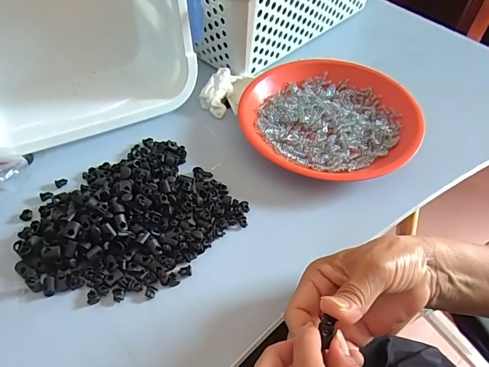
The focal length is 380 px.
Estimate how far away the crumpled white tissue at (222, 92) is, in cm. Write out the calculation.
Opposite edges: (238, 76), (211, 114)
Physical size ≈ 5.7 cm
Apparent size = sqrt((238 - 211)^2 + (114 - 76)^2) = 47 px
Depth = focal length * physical size / apparent size = 380 * 5.7 / 47 = 46.1 cm
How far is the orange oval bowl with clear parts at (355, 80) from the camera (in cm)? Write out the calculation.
Opposite edges: (237, 119), (424, 119)
Physical size ≈ 21.2 cm
Apparent size = 424 - 237 = 187 px
Depth = focal length * physical size / apparent size = 380 * 21.2 / 187 = 43.1 cm
